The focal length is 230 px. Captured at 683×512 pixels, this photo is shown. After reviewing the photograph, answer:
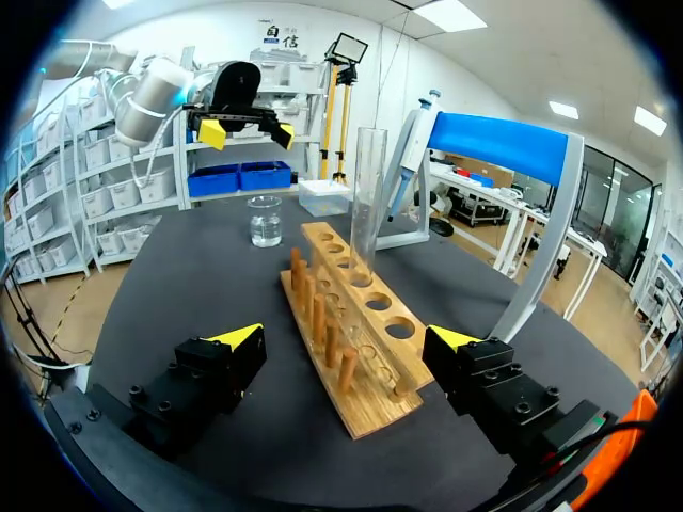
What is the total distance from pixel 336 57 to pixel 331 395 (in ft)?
6.211

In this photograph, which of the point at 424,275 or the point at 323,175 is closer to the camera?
the point at 424,275

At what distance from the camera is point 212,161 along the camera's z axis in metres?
1.826

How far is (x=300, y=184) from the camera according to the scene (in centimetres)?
60.1

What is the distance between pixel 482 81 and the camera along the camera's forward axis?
8.879 ft

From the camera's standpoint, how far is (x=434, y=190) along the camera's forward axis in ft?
10.392

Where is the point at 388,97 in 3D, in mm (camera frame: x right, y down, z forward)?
(528, -1867, 2287)

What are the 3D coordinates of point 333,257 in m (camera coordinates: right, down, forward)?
(-0.013, 0.008, 0.226)

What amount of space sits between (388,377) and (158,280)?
0.373 meters

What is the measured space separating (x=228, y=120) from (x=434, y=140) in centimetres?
30.2

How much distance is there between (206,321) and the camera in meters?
0.230

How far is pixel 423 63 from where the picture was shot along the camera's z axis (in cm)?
219.0

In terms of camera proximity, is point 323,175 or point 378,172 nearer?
point 378,172

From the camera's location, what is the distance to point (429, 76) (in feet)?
7.639

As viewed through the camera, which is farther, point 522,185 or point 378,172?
point 522,185

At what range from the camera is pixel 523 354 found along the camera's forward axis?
0.663 ft

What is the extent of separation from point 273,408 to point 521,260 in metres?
2.297
